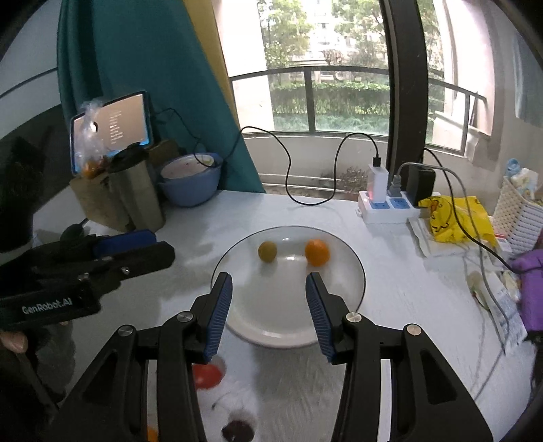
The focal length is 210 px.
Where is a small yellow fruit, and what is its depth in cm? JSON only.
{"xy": [268, 249], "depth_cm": 27.5}
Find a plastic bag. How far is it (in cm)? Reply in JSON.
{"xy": [444, 224], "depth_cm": 22.4}
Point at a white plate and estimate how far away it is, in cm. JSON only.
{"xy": [268, 313], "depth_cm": 21.8}
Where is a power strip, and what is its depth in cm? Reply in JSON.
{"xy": [394, 210], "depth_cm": 30.6}
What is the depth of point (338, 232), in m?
0.32
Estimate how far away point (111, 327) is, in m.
0.20
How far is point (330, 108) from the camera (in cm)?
158.3
